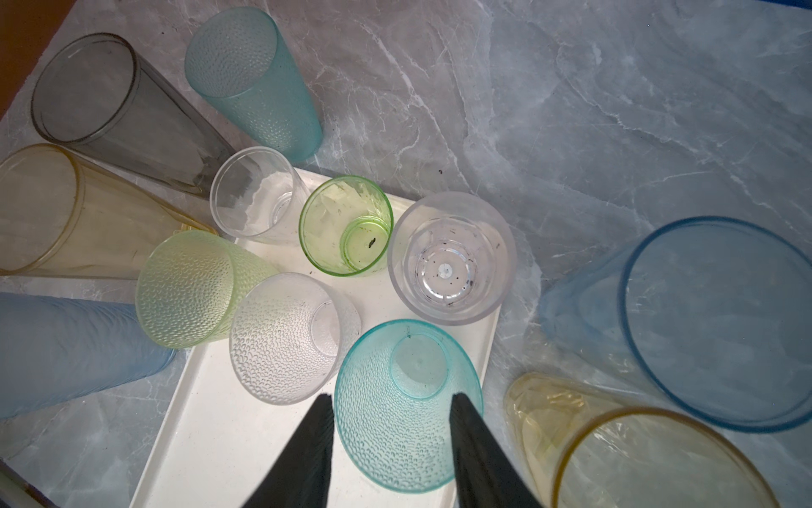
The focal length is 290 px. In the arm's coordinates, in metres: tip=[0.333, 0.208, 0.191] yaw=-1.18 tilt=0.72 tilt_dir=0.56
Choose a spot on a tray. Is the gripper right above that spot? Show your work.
Tray: pixel (372, 299)
Where the gripper would land: (410, 373)
Gap right in the picture ≈ -0.046 m
Gap up in the picture ≈ 0.045 m
Picture right, in the arm's axes = (cos(yaw), sin(yaw)) = (cos(-1.18), sin(-1.18)) = (0.381, -0.925)
Picture up, in the arm's axes = (-sin(yaw), cos(yaw)) = (0.925, 0.381)
Move = gap right × picture right + gap up × picture up = -0.046 × (0.381, -0.925) + 0.045 × (0.925, 0.381) = (0.024, 0.060) m
Target = tip + move = (0.333, 0.208) + (0.024, 0.060) = (0.357, 0.268) m
Length of the move = √(0.024² + 0.060²) = 0.065 m
Lined up (within 0.02 m)? 0.065 ≥ 0.02, so no
